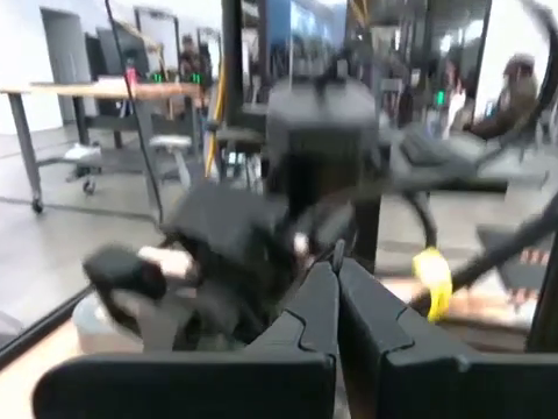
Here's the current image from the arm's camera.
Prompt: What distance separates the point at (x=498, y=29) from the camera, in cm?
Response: 403.9 cm

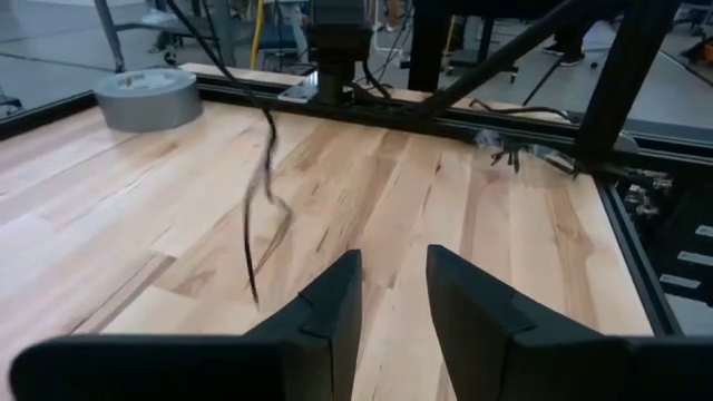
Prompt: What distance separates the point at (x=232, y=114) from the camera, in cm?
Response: 55.3 cm

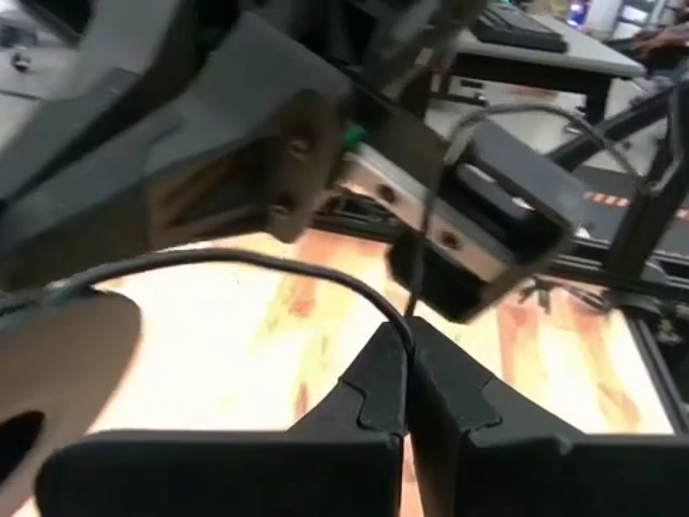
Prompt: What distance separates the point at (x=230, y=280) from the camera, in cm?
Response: 47.0 cm

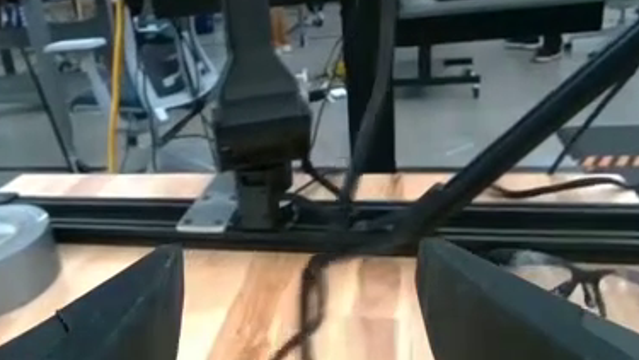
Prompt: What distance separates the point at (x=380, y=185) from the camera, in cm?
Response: 63.2 cm

